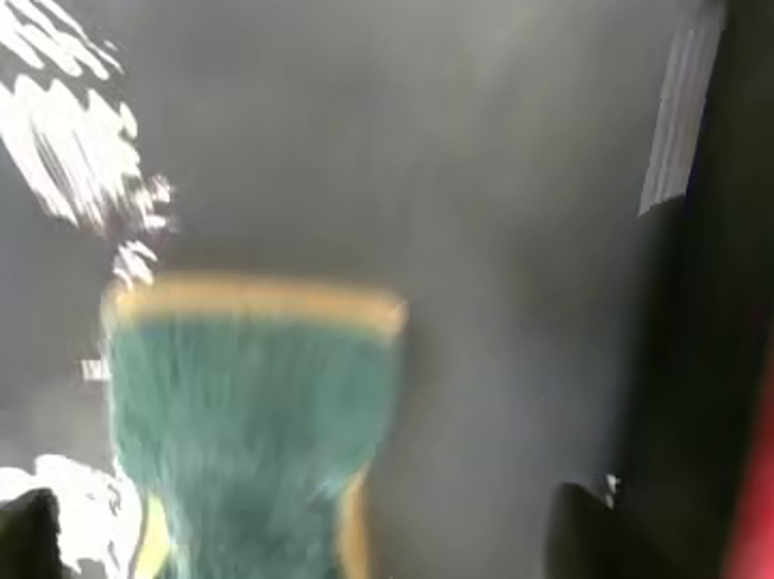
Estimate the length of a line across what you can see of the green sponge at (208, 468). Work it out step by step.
Physical span: about 4.8 cm
Edge pixels: (118, 468), (363, 468)
Span in the image = 363 - 118 = 245 px
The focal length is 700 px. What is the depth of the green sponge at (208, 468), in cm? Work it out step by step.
Distance = focal length * physical span / span in the image = 700 * 4.8 / 245 = 13.7 cm
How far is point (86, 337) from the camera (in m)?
0.156
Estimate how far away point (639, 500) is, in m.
0.144
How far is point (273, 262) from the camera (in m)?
0.153
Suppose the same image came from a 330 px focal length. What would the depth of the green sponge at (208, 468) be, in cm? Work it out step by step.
Distance = focal length * physical span / span in the image = 330 * 4.8 / 245 = 6.5 cm
